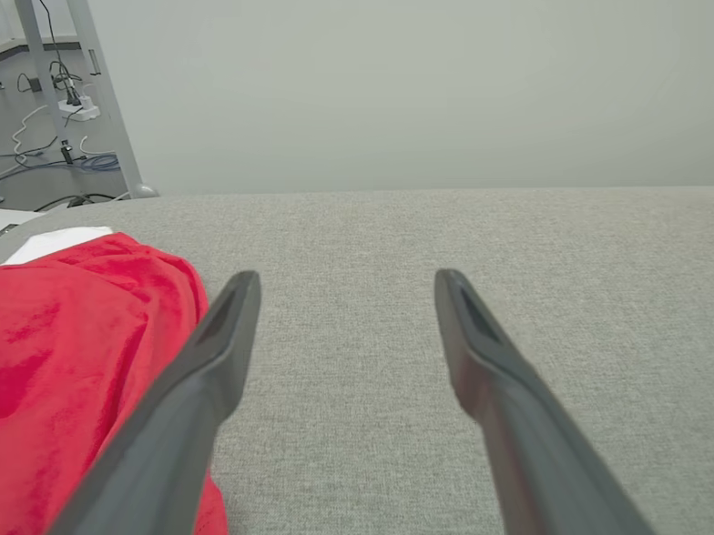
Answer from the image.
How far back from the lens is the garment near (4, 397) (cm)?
21.1
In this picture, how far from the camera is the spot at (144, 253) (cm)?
32.0
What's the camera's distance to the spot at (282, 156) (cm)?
67.3
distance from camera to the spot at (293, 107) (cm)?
62.5
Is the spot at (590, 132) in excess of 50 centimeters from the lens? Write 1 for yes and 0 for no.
1
